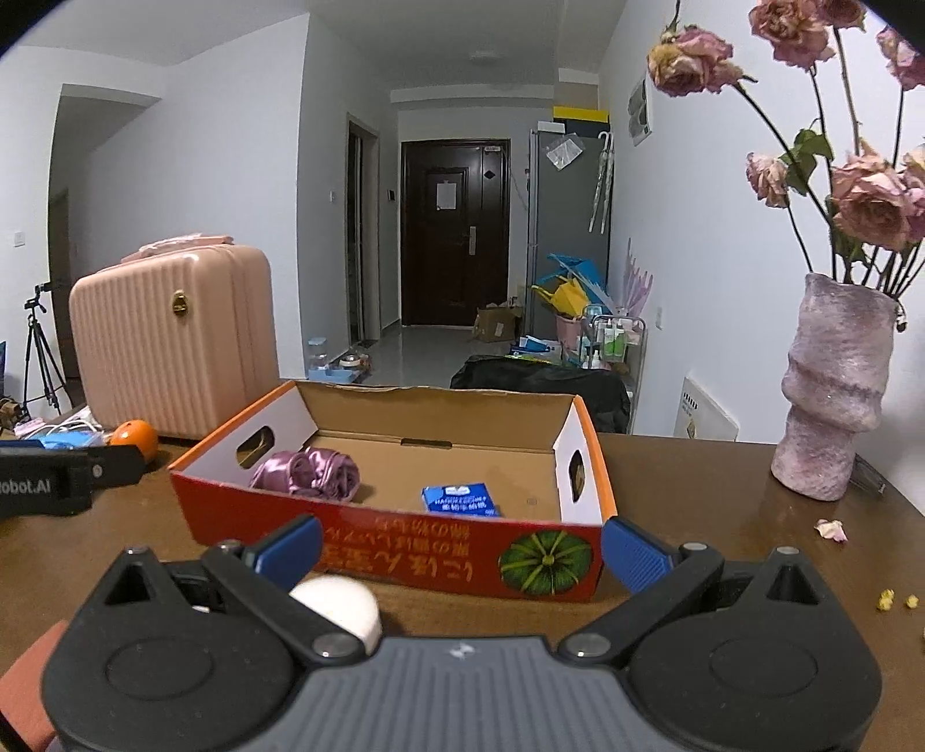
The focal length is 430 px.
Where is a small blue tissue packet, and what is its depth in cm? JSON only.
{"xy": [459, 500], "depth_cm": 33.8}
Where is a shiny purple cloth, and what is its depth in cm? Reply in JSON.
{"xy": [309, 474], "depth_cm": 32.6}
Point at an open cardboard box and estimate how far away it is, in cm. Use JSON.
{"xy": [393, 547], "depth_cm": 26.6}
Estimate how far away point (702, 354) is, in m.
1.203
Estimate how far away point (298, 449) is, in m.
0.456
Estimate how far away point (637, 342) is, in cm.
178.5
